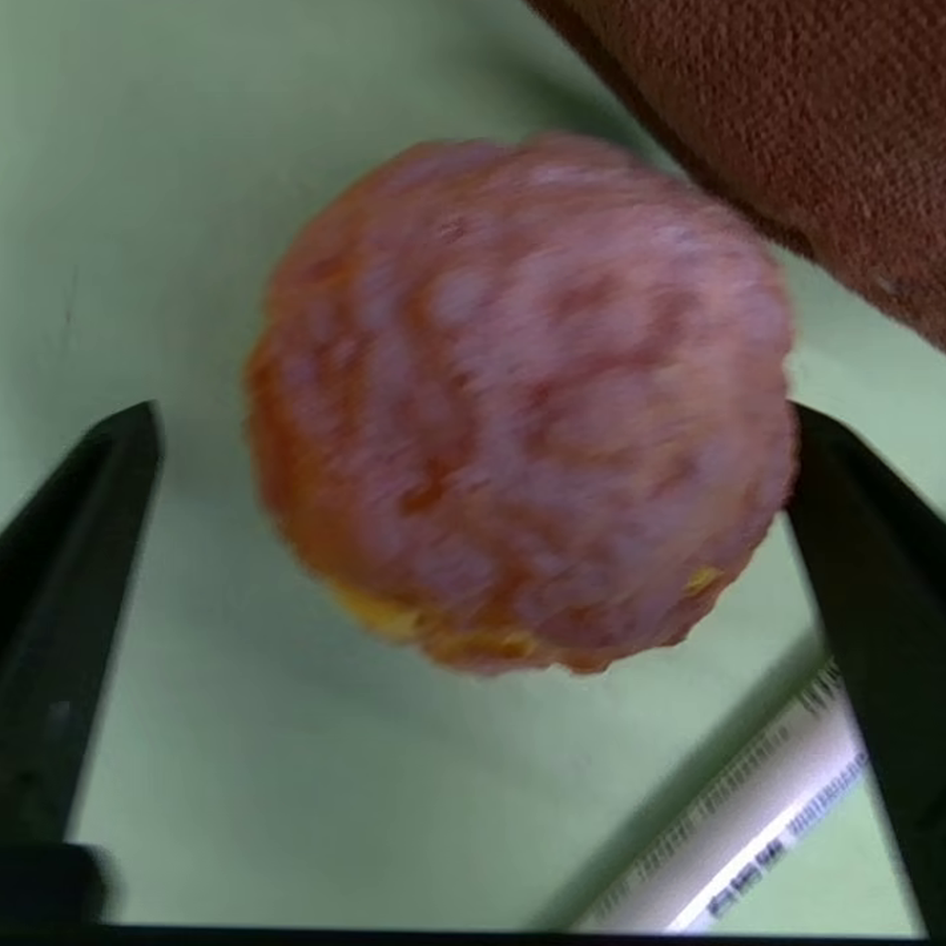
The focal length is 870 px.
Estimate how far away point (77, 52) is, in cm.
12.9
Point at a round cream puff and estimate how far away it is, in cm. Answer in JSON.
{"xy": [524, 399], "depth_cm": 8.9}
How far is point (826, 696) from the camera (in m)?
0.152
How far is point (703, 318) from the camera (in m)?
0.091
